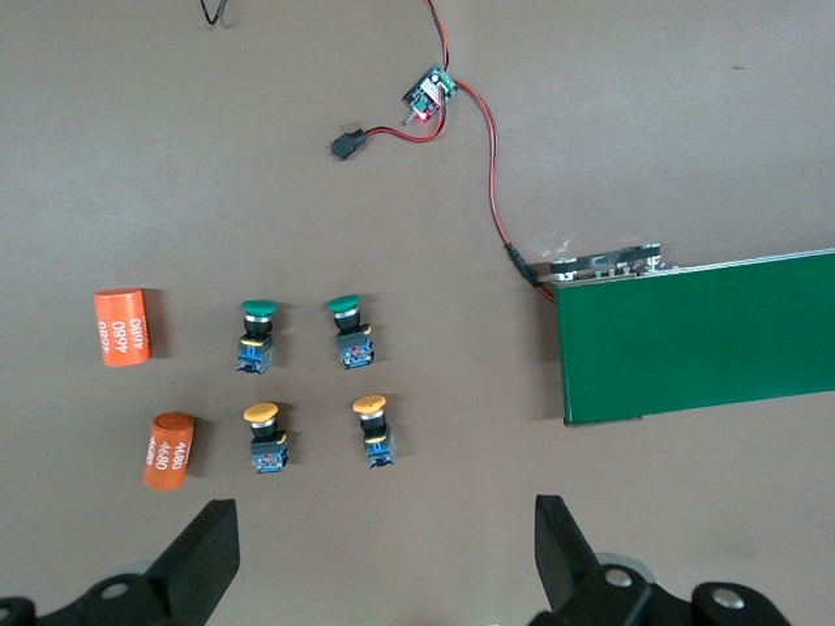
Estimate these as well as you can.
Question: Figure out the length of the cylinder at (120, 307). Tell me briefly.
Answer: At full length, the cylinder at (120, 307) measures close to 8.5 cm.

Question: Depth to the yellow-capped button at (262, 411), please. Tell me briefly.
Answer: Looking through the camera, the yellow-capped button at (262, 411) is about 59.0 cm away.

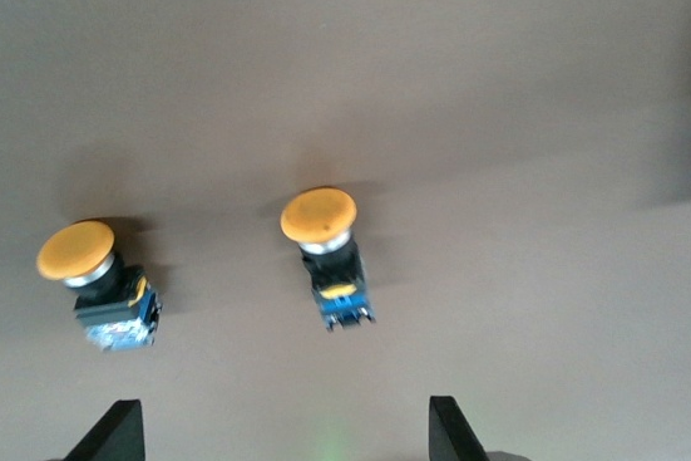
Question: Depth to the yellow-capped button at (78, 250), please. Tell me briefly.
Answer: Looking through the camera, the yellow-capped button at (78, 250) is about 25.2 cm away.

